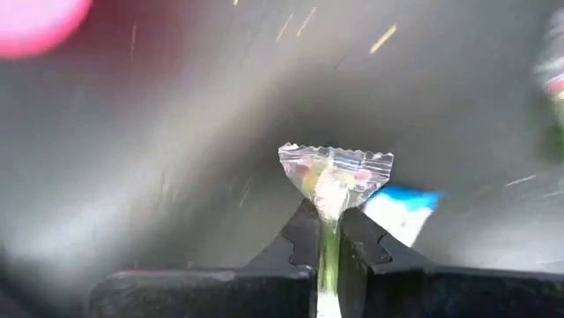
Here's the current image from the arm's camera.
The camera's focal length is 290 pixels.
The spot at [44, 165] appears at a camera distance of sixteen centimetres.
The z-distance from the camera to the spot at [541, 179] is seventeen centimetres.
The distance separating the spot at [541, 179] and the spot at [164, 245] is roughly twenty-three centimetres.
Taking depth into account, the spot at [487, 110] and the spot at [115, 79] are twenty-one centimetres apart.
The scene depth at the spot at [164, 245] is seventeen centimetres.
